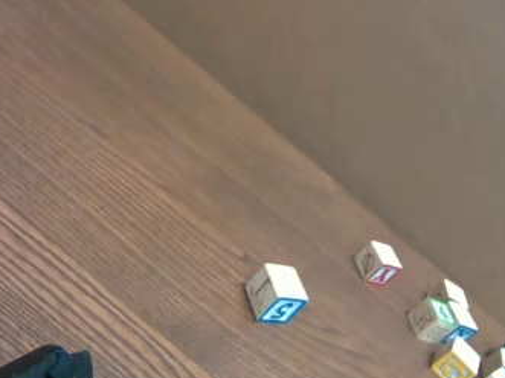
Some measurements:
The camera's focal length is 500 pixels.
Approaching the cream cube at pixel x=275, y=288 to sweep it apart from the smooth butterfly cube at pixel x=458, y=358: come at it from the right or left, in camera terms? right
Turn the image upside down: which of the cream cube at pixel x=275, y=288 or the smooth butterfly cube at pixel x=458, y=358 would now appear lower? the cream cube
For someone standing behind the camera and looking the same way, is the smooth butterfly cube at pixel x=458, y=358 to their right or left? right
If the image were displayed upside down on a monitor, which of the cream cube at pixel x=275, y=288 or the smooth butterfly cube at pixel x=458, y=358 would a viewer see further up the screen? the smooth butterfly cube
